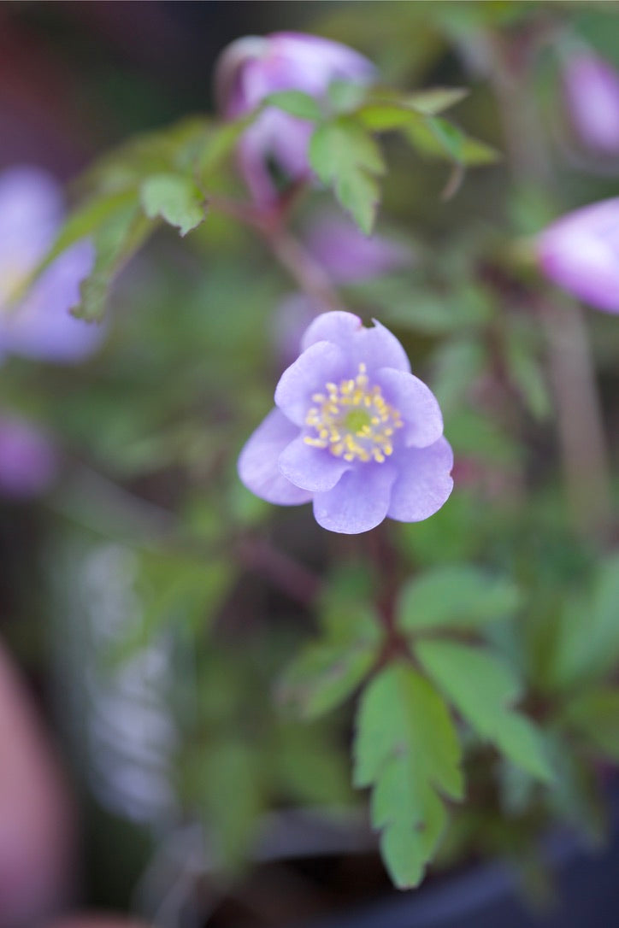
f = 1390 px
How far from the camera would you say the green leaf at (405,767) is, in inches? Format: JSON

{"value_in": 7}

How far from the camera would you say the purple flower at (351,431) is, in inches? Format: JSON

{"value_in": 7}

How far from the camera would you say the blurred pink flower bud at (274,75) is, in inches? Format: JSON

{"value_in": 8}

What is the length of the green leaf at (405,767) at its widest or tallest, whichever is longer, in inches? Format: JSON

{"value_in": 1}

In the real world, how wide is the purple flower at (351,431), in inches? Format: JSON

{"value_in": 1}

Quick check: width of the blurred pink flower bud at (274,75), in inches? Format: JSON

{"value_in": 1}

